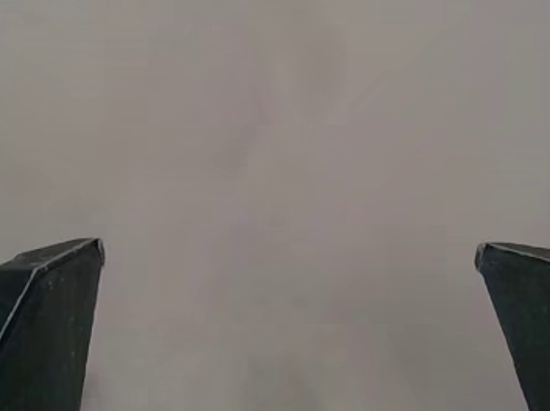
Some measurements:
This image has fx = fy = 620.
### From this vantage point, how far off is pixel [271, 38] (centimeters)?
24.7

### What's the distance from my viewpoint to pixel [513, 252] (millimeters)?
95

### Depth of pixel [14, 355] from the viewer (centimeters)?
6.5

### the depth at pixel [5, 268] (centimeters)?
7.5

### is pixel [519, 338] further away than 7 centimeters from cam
yes

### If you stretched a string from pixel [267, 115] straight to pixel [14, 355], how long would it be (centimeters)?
18.0

